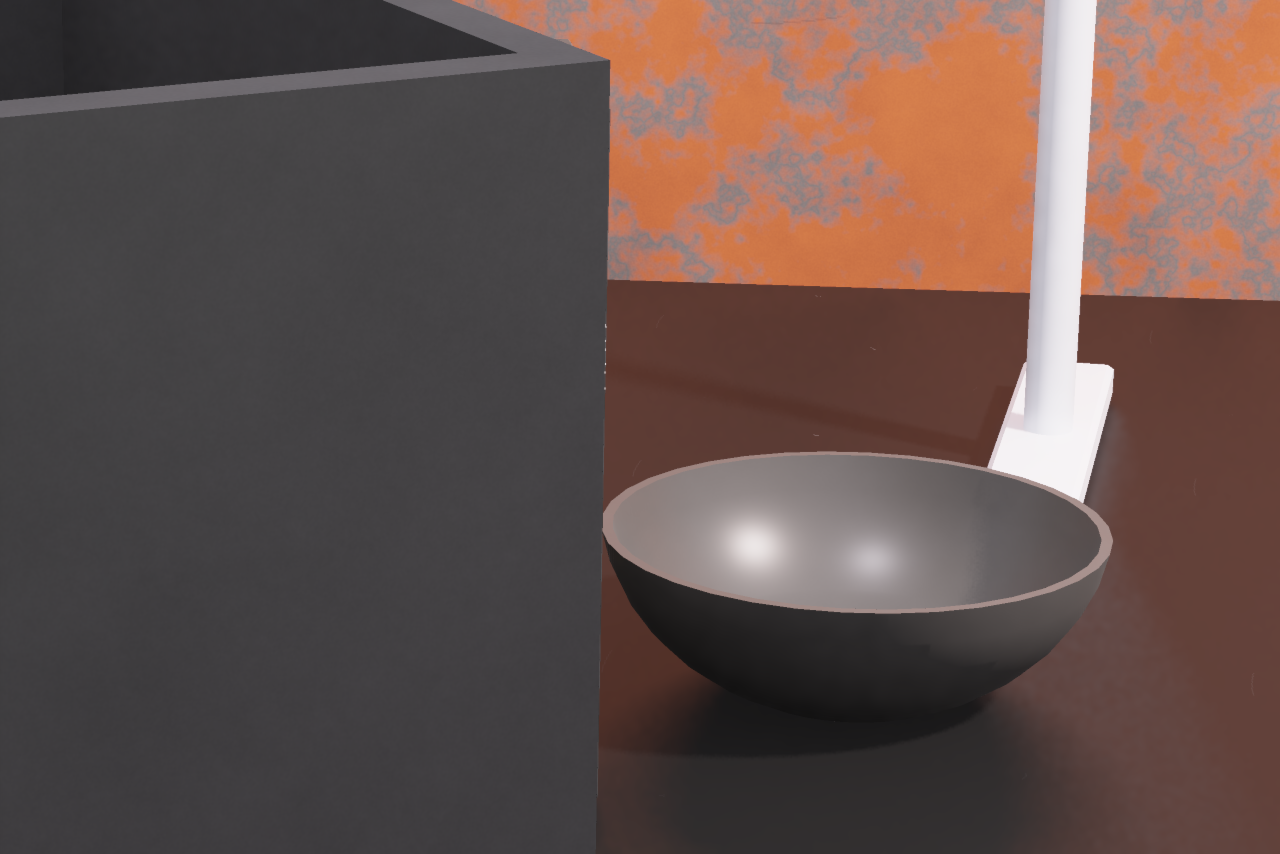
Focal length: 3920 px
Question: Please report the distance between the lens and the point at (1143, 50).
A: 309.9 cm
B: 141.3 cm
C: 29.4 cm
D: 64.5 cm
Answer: B

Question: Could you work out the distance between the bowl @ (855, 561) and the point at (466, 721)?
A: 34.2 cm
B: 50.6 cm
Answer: A

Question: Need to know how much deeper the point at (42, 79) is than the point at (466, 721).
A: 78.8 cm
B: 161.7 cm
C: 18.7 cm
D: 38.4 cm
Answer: C

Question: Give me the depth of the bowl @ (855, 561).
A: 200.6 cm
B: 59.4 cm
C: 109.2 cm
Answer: C

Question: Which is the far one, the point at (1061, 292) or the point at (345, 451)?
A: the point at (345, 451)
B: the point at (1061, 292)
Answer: B

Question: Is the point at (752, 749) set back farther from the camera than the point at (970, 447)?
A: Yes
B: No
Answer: B

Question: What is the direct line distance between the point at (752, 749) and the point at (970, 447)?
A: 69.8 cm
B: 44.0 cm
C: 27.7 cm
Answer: C

